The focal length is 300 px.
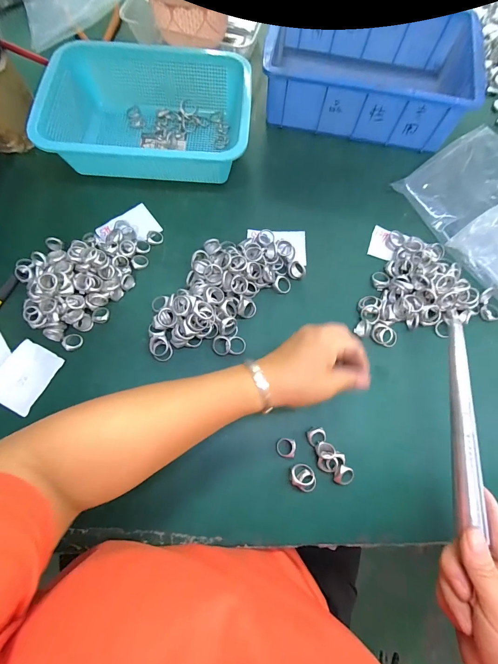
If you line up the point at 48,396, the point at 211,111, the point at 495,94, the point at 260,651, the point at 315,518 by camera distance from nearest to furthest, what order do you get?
the point at 260,651
the point at 315,518
the point at 48,396
the point at 211,111
the point at 495,94

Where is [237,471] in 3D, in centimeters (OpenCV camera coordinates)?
(-1.2, 15.0, 32.7)

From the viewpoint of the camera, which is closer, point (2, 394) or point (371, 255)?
point (2, 394)

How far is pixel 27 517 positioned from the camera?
177 millimetres

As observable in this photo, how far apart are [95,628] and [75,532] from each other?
0.609 feet

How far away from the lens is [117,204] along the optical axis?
42.8 cm

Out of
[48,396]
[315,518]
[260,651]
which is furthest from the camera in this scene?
[48,396]

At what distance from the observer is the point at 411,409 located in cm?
35.1

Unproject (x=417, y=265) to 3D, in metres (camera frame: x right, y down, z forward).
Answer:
(0.218, -0.086, 0.395)

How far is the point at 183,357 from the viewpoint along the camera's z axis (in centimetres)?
36.4

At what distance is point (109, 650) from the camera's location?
5.92 inches

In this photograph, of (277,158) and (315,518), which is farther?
(277,158)

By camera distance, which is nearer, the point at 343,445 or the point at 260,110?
the point at 343,445

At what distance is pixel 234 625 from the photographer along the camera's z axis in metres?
0.19

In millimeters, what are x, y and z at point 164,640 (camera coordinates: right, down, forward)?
(-46, 170, 168)

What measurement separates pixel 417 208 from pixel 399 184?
0.143 feet

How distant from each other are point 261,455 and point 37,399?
25.9cm

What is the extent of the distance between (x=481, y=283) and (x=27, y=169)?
0.65m

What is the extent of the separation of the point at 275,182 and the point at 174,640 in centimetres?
50.4

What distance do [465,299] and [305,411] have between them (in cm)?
24.8

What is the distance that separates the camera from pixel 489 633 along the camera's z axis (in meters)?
0.21

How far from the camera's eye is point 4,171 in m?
0.44

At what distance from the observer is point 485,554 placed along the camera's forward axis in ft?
0.75
